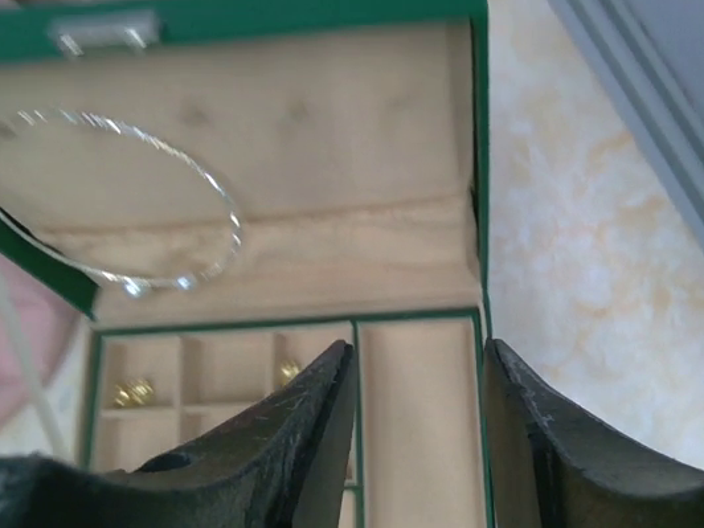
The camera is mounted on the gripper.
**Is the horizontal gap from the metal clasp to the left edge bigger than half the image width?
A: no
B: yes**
A

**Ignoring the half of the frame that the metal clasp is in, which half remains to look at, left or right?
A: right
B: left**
A

